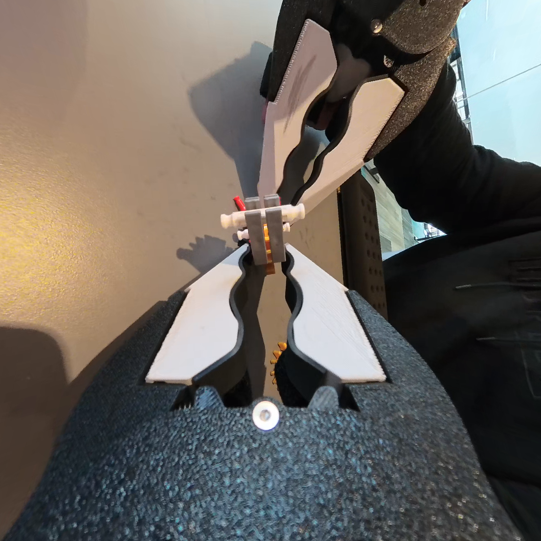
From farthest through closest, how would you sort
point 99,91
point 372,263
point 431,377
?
1. point 372,263
2. point 99,91
3. point 431,377

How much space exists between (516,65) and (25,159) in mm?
3951

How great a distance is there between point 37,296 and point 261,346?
4.55 inches

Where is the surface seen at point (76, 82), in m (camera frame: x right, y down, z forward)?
(-0.079, -0.077, 0.093)

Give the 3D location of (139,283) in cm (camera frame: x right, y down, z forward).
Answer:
(-5.9, 0.6, 10.3)

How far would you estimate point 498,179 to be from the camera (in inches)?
12.60

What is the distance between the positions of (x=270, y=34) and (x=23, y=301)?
0.27 metres

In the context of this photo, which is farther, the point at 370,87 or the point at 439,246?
the point at 439,246

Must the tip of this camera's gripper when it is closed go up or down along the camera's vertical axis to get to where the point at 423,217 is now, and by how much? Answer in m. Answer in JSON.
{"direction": "up", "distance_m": 0.075}

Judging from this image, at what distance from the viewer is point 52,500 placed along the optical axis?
0.04m

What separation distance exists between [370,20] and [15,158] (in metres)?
0.17

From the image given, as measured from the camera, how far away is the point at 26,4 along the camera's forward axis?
0.08 metres

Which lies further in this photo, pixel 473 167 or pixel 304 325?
pixel 473 167

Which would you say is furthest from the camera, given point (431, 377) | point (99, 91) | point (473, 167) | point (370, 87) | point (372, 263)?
point (473, 167)

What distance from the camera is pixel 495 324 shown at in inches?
11.73

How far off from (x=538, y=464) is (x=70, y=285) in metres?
0.45

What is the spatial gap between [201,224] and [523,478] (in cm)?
42.6

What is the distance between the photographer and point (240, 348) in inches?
2.80

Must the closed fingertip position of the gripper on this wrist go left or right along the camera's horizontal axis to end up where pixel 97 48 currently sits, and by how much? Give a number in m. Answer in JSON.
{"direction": "left", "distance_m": 0.076}

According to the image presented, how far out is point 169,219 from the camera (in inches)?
4.59

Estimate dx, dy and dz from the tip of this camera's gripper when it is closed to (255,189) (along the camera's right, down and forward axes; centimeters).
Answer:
(-1.1, -4.4, 1.6)

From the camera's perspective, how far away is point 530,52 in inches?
87.22

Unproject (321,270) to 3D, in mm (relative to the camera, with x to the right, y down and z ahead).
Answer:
(24, 0, 107)

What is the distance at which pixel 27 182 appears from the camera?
79 millimetres

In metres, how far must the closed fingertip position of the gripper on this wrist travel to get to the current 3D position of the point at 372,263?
0.19

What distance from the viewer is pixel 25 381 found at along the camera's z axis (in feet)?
0.24

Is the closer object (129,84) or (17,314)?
(17,314)
